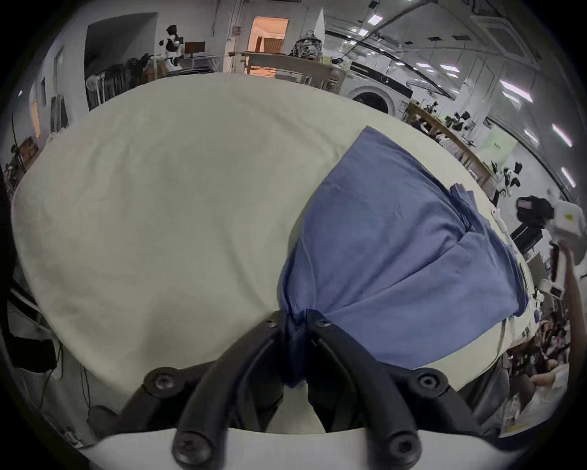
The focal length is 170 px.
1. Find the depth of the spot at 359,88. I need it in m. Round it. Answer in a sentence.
In this image, the depth of the spot at 359,88 is roughly 1.02 m.
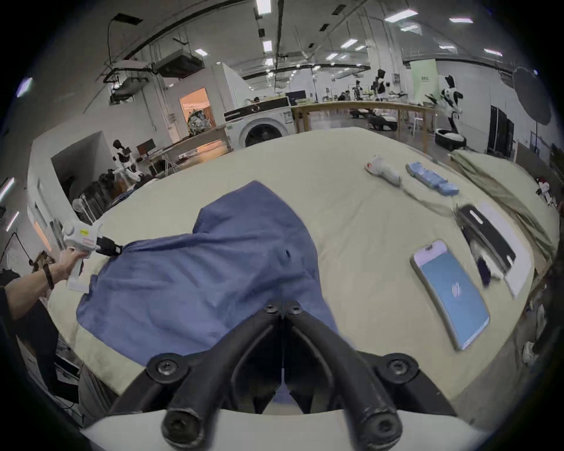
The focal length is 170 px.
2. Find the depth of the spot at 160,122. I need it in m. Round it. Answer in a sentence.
In this image, the depth of the spot at 160,122 is roughly 4.19 m.
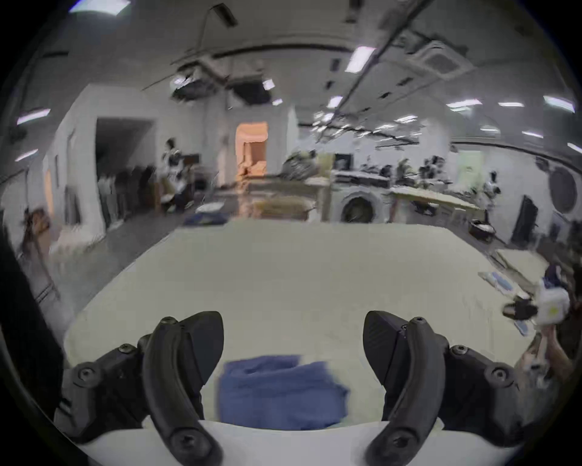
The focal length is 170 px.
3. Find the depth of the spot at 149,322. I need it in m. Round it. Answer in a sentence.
In this image, the depth of the spot at 149,322 is roughly 0.34 m.
